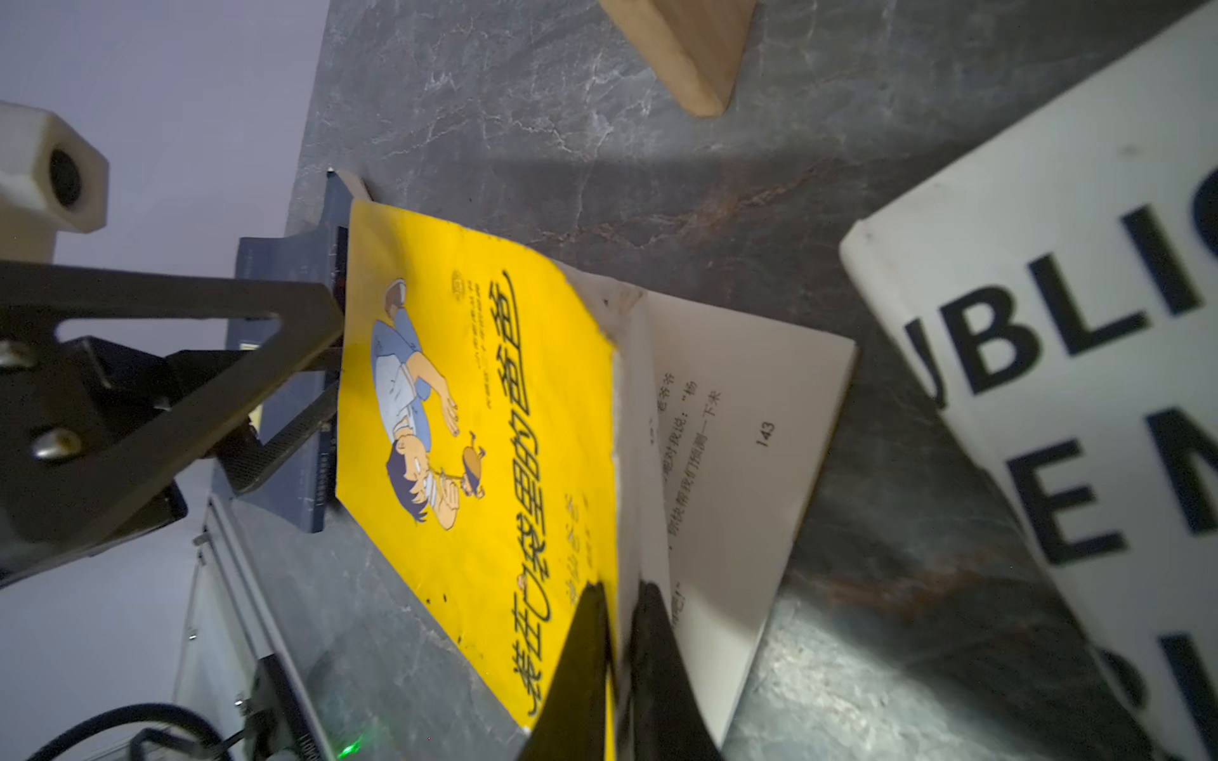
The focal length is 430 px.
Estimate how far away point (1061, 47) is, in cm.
9.7
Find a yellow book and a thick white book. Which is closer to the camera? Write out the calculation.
Yellow book: at (497, 394), depth ~ 13.4 cm
Thick white book: at (1034, 273), depth ~ 6.7 cm
Comparison: 6.7 < 13.4
Closer: thick white book
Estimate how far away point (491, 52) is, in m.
0.223
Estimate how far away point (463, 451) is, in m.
0.150
